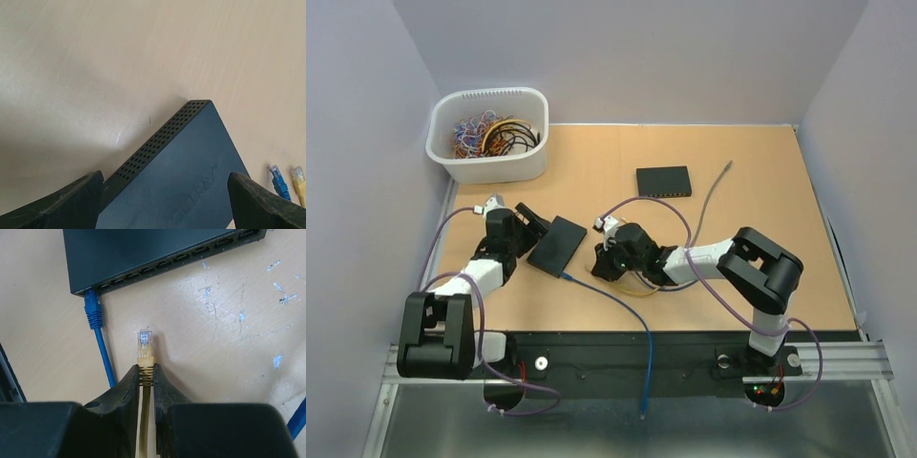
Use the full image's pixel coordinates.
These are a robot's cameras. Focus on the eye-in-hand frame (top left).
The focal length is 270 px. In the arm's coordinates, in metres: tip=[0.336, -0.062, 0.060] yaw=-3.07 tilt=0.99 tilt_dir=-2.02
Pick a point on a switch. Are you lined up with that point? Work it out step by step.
Switch: pixel (167, 213)
Going straight down, the gripper lands at: (139, 171)
Gap right in the image: about 0.023 m
Gap up in the image: about -0.032 m
Image right, in the arm's axes = (cos(yaw), sin(yaw)) = (cos(-3.07), sin(-3.07)) = (-0.997, -0.072)
Image up, in the arm's axes = (-sin(yaw), cos(yaw)) = (0.072, -0.997)
Move = gap right * image right + gap up * image up = 0.023 * (-0.997, -0.072) + (-0.032) * (0.072, -0.997) = (-0.025, 0.030) m
Goal = tip + move = (0.336, -0.062) + (-0.025, 0.030) = (0.311, -0.032) m
Distance to move = sqrt((-0.025)^2 + 0.030^2) = 0.039 m
Lined up (within 0.02 m)? 0.039 >= 0.02, so no
